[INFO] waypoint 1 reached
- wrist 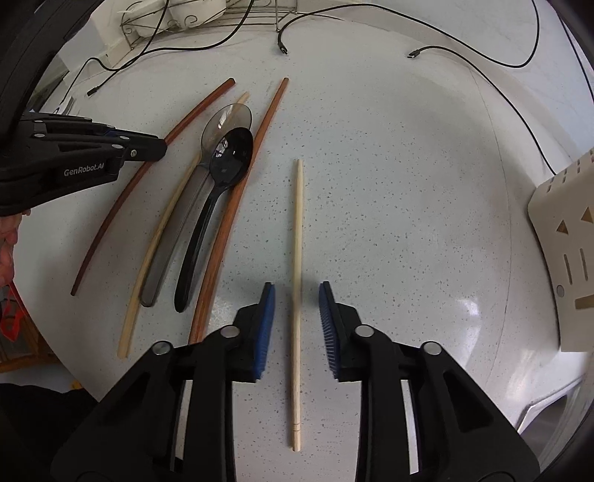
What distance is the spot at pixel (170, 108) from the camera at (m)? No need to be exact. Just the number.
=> 0.18
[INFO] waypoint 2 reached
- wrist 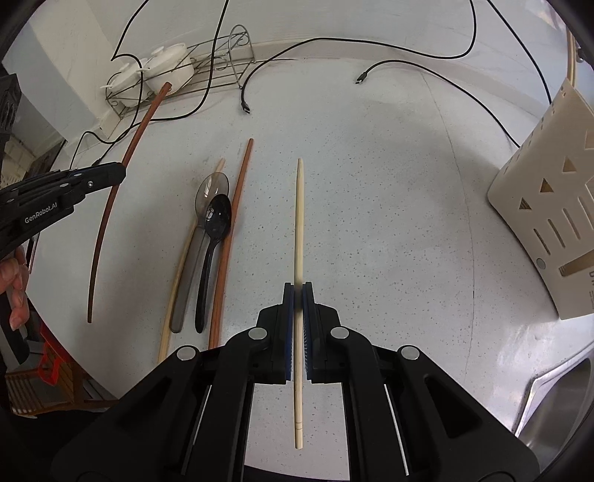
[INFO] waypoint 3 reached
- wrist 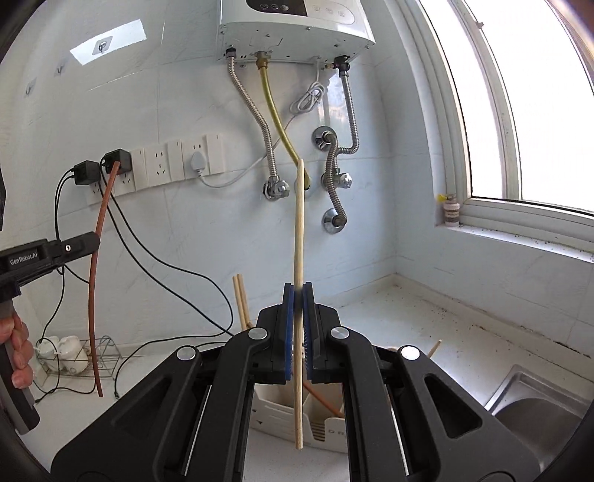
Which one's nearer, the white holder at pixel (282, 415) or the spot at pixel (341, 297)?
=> white holder at pixel (282, 415)
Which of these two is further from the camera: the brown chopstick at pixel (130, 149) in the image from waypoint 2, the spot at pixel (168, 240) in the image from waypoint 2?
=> spot at pixel (168, 240) in the image from waypoint 2
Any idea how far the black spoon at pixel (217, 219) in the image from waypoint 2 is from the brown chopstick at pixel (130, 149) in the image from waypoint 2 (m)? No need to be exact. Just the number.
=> 0.11
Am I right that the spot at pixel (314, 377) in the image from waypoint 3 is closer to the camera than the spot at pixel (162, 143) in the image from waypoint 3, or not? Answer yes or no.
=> Yes.
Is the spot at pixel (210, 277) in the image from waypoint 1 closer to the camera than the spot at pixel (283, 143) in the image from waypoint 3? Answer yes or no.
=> Yes.
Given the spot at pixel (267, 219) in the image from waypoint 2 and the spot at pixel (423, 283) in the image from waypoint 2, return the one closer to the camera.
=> spot at pixel (423, 283) in the image from waypoint 2
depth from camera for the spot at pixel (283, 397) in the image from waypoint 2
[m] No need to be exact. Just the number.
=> 0.15
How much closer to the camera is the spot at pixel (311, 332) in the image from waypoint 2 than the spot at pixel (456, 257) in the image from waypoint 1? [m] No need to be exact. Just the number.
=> 0.05
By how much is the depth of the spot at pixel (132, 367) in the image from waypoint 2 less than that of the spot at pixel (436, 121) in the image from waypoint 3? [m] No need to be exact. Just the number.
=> 0.29
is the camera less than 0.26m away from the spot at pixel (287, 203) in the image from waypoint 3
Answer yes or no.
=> No.
